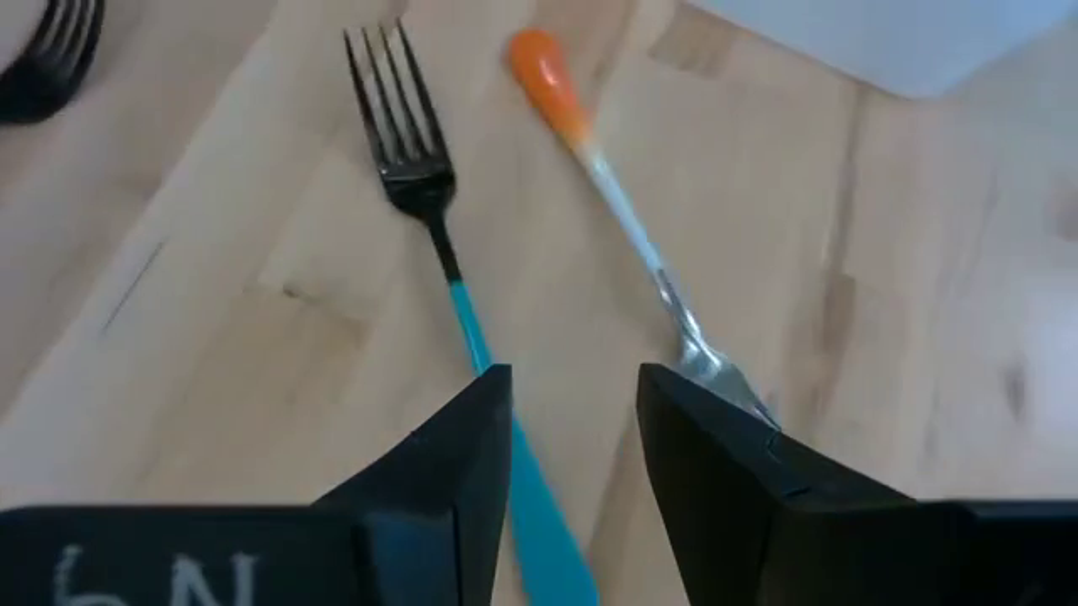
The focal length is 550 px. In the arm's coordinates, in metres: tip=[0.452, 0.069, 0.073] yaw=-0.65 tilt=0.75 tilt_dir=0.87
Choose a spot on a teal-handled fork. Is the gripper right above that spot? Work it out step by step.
Teal-handled fork: at (452, 278)
Going straight down, the gripper lands at: (558, 439)
Error right in the picture: about -0.036 m
Error up in the picture: about 0.051 m
Picture right, in the arm's axes = (cos(yaw), sin(yaw)) = (cos(-0.65), sin(-0.65)) = (0.796, -0.605)
Picture up, in the arm's axes = (-sin(yaw), cos(yaw)) = (0.605, 0.796)
Move = error right * picture right + error up * picture up = -0.036 * (0.796, -0.605) + 0.051 * (0.605, 0.796) = (0.002, 0.062) m
Target = tip + move = (0.452, 0.069) + (0.002, 0.062) = (0.454, 0.131) m
Distance to move = sqrt(0.002^2 + 0.062^2) = 0.062 m
Lined up (within 0.02 m)? 0.062 >= 0.02, so no
